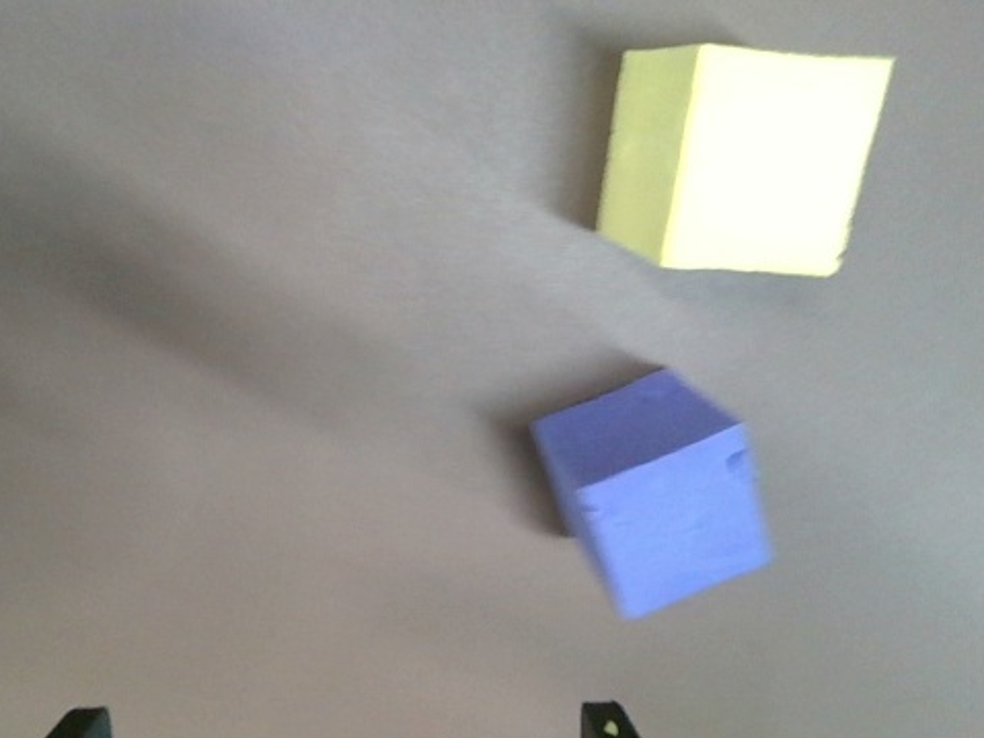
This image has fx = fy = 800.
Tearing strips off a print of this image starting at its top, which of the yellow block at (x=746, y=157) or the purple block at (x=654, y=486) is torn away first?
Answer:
The yellow block.
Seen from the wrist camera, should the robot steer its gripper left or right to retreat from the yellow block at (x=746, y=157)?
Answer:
Left.
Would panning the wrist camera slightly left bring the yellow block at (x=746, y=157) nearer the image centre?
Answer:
No.
